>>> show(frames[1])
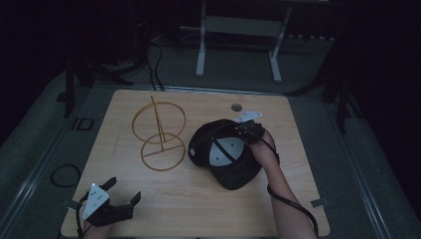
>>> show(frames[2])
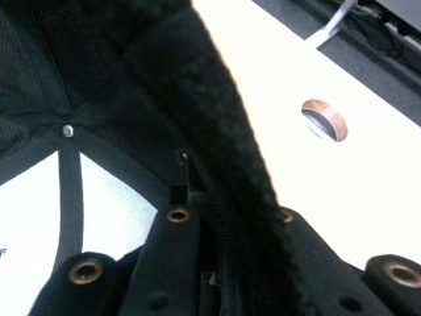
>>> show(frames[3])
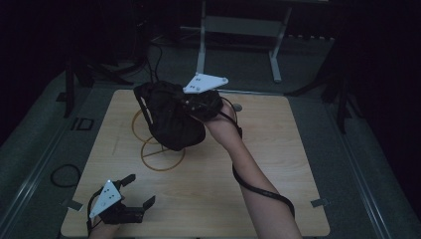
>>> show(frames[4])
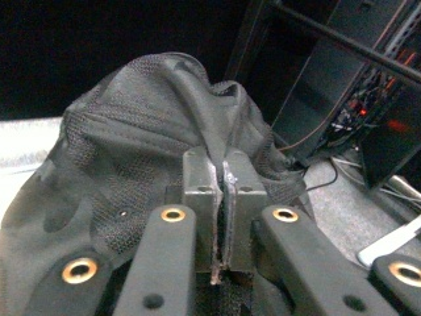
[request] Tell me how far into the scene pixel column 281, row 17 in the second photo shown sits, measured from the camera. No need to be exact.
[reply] 148 cm
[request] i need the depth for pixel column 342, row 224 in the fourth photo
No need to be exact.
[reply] 151 cm
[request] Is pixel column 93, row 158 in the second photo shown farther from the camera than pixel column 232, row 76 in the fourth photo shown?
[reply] No
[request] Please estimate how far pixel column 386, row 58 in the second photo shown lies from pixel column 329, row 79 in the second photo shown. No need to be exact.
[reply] 158 cm
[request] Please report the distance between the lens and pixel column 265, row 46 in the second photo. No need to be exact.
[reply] 31 cm
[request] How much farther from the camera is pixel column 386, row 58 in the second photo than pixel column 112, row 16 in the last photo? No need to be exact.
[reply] 62 cm
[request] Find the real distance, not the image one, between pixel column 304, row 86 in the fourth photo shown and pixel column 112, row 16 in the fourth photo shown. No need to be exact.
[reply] 93 cm
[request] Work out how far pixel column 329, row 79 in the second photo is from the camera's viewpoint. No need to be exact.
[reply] 31 cm
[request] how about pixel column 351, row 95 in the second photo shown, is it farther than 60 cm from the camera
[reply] No
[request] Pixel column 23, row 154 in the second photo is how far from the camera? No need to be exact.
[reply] 17 cm
